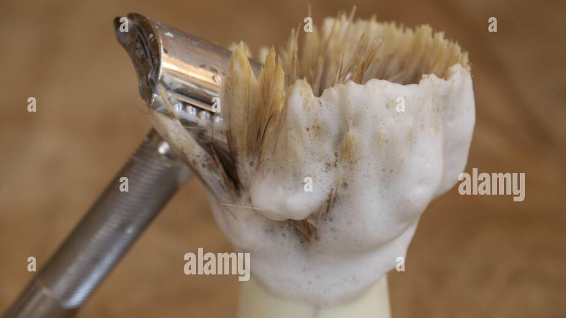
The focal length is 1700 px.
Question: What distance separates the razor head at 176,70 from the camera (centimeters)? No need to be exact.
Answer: Roughly 32 cm.

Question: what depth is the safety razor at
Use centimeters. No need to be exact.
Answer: Roughly 35 cm.

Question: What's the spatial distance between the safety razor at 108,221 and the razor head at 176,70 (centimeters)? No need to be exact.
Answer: Roughly 4 cm.

